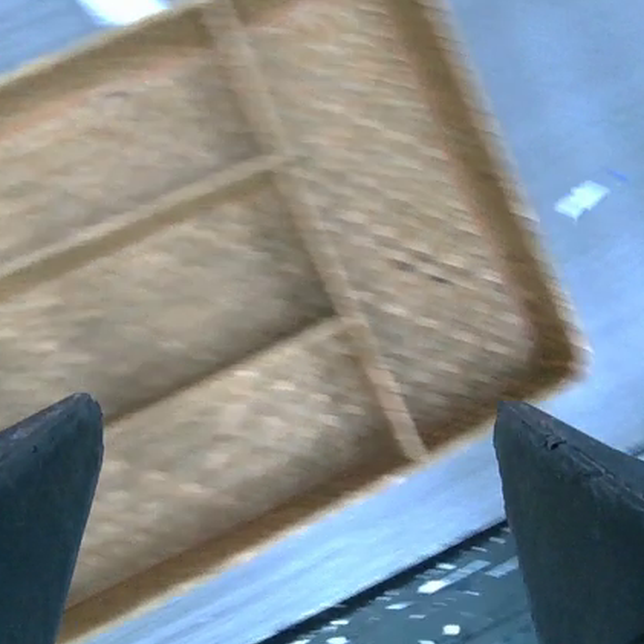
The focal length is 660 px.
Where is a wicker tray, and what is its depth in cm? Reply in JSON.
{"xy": [191, 228], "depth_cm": 36.8}
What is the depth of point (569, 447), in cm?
10.9
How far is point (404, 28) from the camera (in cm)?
36.6
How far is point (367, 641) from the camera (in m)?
0.383
